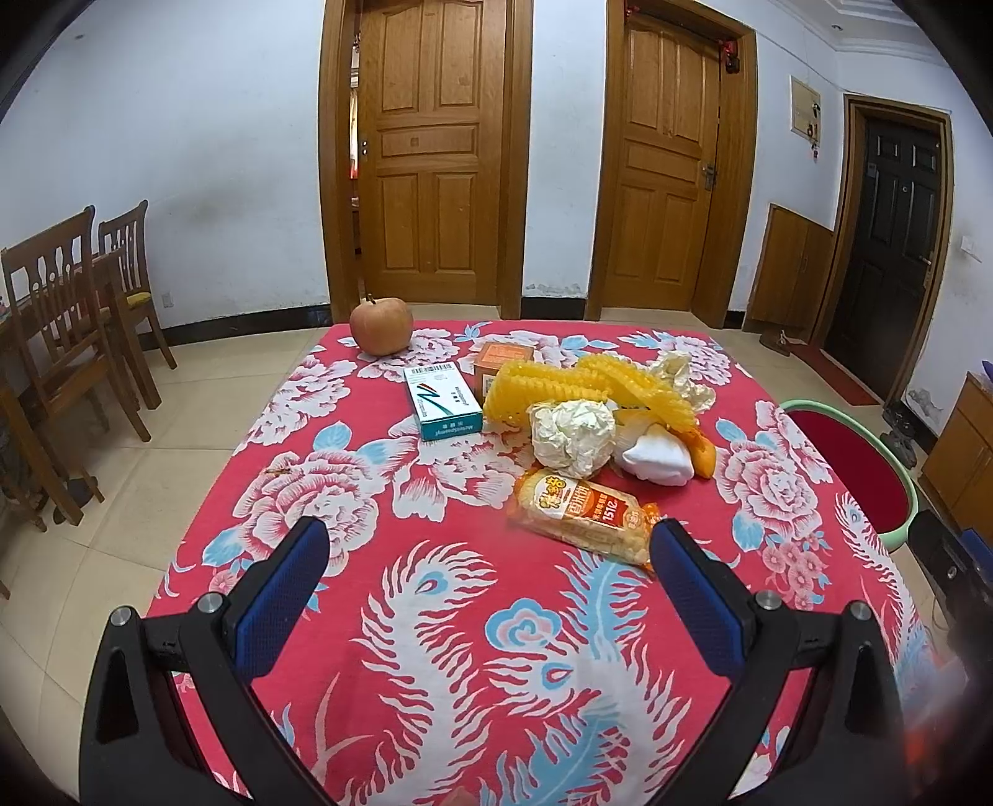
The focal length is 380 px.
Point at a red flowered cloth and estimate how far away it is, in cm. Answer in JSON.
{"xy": [460, 647], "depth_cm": 16.2}
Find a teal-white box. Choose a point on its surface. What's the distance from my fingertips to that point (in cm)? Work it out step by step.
Where the fingertips would meet: pixel (491, 510), depth ~ 13.1 cm
Teal-white box: pixel (446, 410), depth ~ 29.5 cm
Ahead = object depth - fingertip depth = 29.5 - 13.1 = 16.4 cm
Right of the fingertips ~ -3.5 cm
Down from the fingertips ~ -3.5 cm
Straight-line distance = sqrt(ahead**2 + right**2 + down**2) = sqrt(16.4**2 + (-3.5)**2 + (-3.5)**2) = 17.1 cm
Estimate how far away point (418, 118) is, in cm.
153.2
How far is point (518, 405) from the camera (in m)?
0.257
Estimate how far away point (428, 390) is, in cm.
31.8
